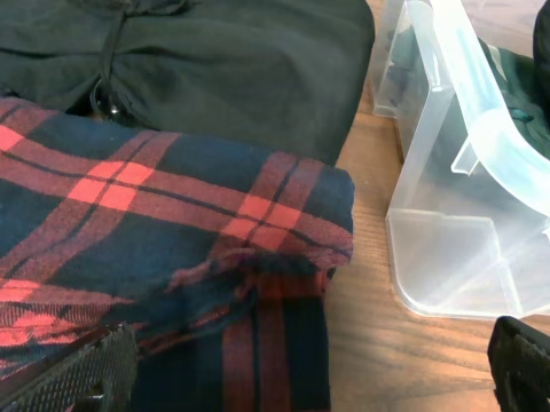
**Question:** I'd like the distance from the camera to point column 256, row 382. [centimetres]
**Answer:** 16.0 centimetres

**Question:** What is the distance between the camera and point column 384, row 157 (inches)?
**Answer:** 11.0 inches

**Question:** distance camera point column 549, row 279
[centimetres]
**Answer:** 15.7 centimetres

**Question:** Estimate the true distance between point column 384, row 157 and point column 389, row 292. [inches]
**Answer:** 4.3 inches

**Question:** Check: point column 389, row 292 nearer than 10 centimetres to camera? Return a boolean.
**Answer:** false

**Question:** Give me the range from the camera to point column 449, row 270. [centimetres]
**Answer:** 16.6 centimetres

